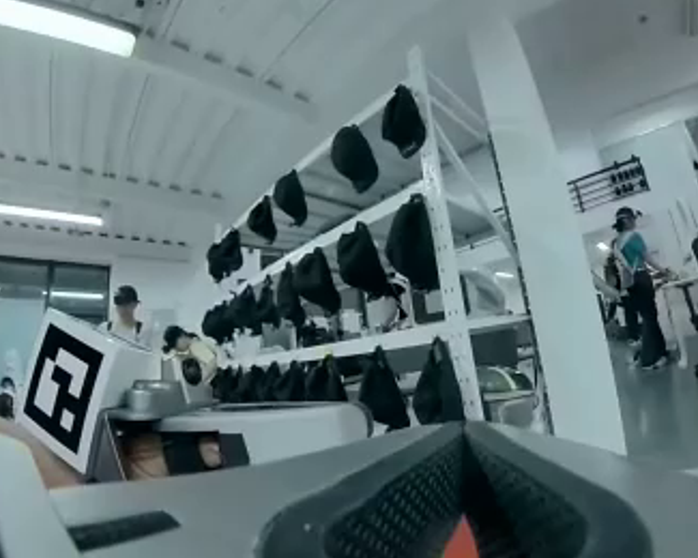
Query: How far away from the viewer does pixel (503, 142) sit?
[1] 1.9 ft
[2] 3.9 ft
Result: 2
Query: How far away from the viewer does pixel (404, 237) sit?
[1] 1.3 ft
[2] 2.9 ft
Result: 2
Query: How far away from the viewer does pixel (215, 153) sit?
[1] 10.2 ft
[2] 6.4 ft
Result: 1
